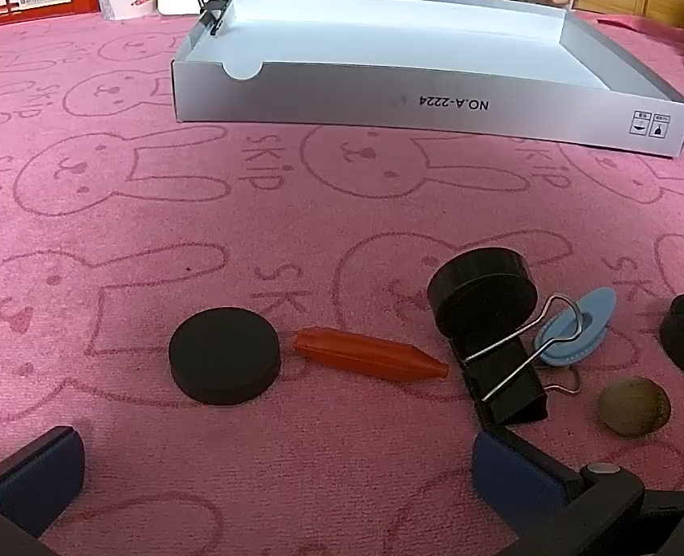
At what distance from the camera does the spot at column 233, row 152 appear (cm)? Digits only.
28.3
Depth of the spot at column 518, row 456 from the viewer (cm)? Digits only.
12.0
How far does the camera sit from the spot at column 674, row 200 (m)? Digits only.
0.287
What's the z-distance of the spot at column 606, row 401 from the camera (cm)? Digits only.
16.7
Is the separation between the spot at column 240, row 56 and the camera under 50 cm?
Yes
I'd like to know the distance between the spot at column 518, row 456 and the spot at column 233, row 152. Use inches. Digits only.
8.3
